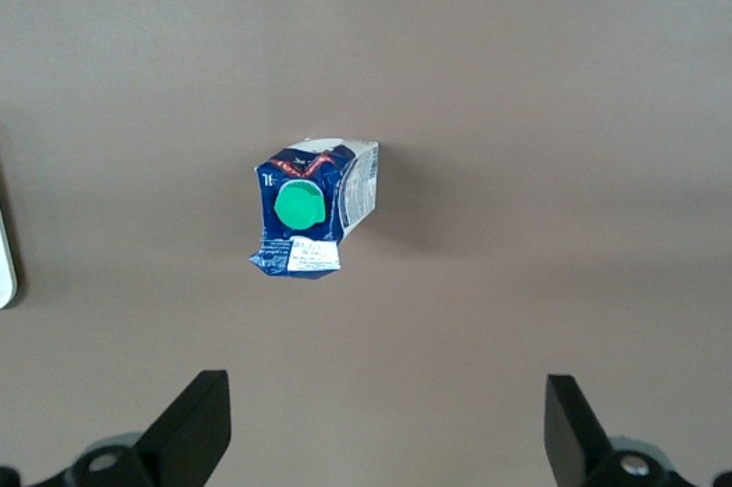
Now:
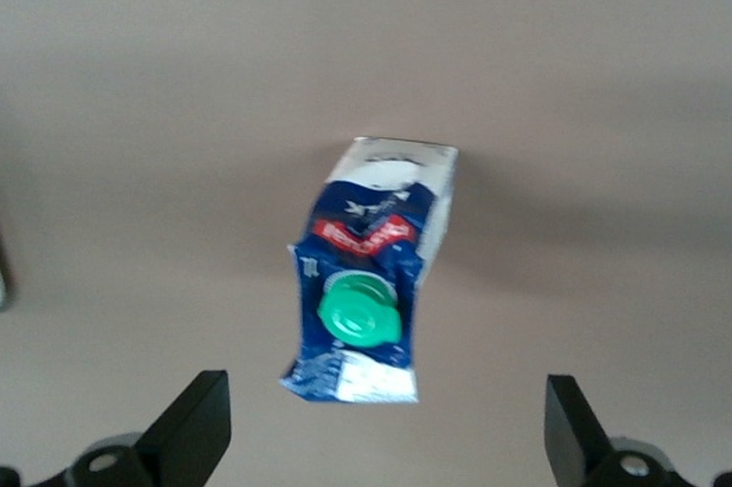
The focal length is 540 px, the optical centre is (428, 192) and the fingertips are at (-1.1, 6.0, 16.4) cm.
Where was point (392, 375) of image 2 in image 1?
[323, 249]
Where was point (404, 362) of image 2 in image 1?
[331, 238]
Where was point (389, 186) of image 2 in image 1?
[323, 150]
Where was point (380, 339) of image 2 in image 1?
[313, 221]
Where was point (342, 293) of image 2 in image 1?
[288, 191]
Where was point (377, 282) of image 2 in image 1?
[311, 185]
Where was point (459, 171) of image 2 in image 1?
[381, 160]
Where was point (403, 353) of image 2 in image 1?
[329, 232]
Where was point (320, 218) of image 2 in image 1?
[275, 159]
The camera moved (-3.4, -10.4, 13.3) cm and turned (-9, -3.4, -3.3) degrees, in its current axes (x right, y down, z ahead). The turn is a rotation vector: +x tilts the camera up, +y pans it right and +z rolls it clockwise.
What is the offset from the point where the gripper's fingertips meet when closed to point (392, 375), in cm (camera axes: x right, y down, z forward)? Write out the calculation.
Match in image 1: (323, 249)
Lens distortion: small
Without the rotation = (323, 249) rotated by (9, 3.4, 3.3) degrees = (356, 159)
Disparity in y = 159 - 375 = -216 px
Pixels from centre = 159 - 192 = -33 px
Depth = (focal length · move down - pixels from centre · move ahead) / disparity = (540 · (-10.4) - (-33) · 13.3) / (-216) = (-5616 - (-438.9)) / (-216) = -5177.1 / (-216) = 24.0 cm
Right of the camera = (x - centre x) · depth / focal length = (392 - 428) · 24.0 / 540 = -1.6 cm
Down from the camera = (y - centre y) · depth / focal length = (375 - 192) · 24.0 / 540 = 8.1 cm
Offset = (right, down, depth) - fingertips = (-1.6, 8.1, 24.0) - (-1.1, 6.0, 16.4) = (-0.5, 2.1, 7.6) cm
Between the fingers? no
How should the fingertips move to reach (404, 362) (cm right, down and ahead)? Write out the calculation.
Match in image 1: (331, 238)
Lens distortion: small
Without the rotation = (331, 238) rotated by (9, 3.4, 3.3) degrees = (364, 148)
Disparity in y = 148 - 362 = -214 px
Pixels from centre = 148 - 192 = -44 px
Depth = (focal length · move down - pixels from centre · move ahead) / disparity = (540 · (-10.4) - (-44) · 13.3) / (-214) = (-5616 - (-585.2)) / (-214) = -5030.8 / (-214) = 23.5 cm
Right of the camera = (x - centre x) · depth / focal length = (404 - 428) · 23.5 / 540 = -1.0 cm
Down from the camera = (y - centre y) · depth / focal length = (362 - 192) · 23.5 / 540 = 7.4 cm
Offset = (right, down, depth) - fingertips = (-1.0, 7.4, 23.5) - (-1.1, 6.0, 16.4) = (0.1, 1.4, 7.1) cm
Between the fingers? no
